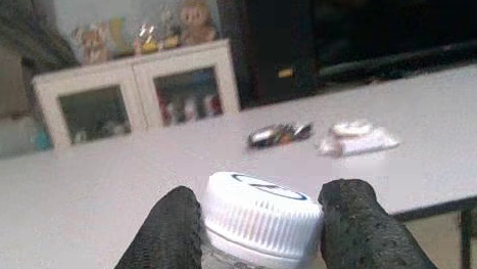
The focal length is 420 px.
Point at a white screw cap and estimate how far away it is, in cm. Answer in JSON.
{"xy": [263, 222], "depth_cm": 9.1}
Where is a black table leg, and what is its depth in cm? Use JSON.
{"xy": [465, 226], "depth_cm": 117.5}
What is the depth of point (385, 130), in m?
0.726
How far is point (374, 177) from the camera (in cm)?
55.1
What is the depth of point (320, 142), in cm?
71.8
